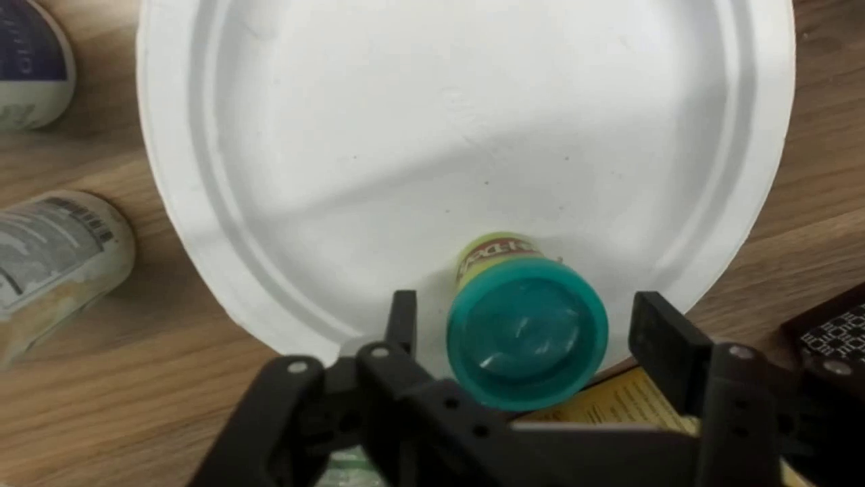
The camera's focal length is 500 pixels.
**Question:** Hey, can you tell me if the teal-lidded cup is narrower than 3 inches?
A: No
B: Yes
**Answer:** B

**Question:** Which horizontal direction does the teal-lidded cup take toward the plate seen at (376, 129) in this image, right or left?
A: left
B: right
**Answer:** A

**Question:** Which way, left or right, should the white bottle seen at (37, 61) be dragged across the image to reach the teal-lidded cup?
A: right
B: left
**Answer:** A

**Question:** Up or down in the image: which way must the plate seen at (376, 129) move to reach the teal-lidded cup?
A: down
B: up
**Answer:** A

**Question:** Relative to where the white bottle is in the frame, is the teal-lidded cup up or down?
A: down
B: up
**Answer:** A

